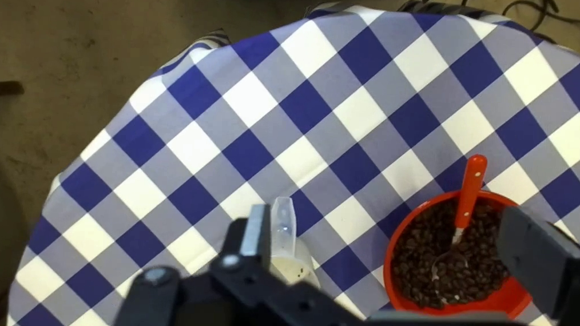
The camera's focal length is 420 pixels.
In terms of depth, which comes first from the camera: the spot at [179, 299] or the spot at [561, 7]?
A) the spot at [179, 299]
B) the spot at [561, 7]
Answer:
A
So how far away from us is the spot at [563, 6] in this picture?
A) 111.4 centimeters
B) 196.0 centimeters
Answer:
A
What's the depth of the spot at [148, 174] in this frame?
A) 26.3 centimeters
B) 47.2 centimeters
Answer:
B
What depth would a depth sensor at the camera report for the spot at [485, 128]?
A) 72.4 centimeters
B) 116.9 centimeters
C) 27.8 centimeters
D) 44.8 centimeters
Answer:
D
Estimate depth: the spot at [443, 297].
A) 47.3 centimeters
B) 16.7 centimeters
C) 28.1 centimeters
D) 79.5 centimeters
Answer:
A
